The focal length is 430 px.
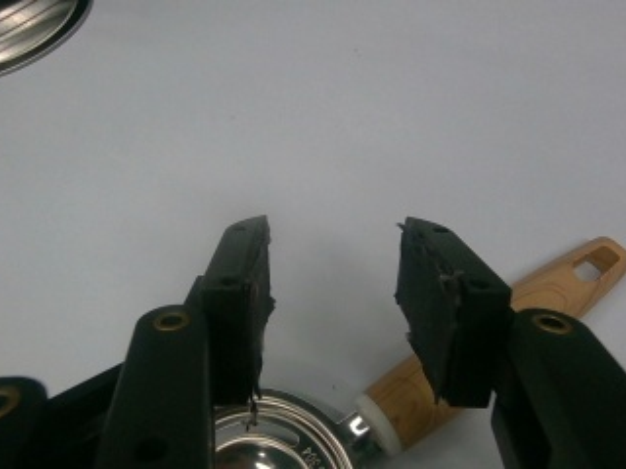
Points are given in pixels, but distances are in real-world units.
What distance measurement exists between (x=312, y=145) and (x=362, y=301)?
0.086 m

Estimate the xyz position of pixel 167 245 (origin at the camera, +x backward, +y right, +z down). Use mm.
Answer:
(-186, -65, 5)

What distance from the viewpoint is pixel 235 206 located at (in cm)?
19.7

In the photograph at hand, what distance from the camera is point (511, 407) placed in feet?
0.225

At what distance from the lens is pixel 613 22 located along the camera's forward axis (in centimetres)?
26.1

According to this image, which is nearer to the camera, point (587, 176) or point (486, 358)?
point (486, 358)

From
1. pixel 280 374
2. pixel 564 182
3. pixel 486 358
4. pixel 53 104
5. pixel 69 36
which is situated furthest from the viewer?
pixel 69 36

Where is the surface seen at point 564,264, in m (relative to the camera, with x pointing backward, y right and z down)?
(-0.165, 0.095, 0.011)

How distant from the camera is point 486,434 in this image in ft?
0.480

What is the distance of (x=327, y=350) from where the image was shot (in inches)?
6.40

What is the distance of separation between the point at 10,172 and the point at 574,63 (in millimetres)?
309

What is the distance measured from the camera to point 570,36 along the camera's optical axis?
25.6cm

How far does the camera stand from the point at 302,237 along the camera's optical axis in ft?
0.616

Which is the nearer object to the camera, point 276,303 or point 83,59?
point 276,303

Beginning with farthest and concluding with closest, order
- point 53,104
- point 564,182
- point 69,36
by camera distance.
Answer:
point 69,36, point 53,104, point 564,182

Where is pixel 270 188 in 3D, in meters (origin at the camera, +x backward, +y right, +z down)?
(-0.202, -0.020, -0.022)

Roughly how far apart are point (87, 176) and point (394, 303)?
16.0 cm

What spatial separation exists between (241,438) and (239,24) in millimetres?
241

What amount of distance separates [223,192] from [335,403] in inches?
4.19

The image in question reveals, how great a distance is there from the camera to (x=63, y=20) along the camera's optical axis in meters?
0.269

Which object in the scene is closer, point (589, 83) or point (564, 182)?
point (564, 182)

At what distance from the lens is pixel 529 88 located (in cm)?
23.4

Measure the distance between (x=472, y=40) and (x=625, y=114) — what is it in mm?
90
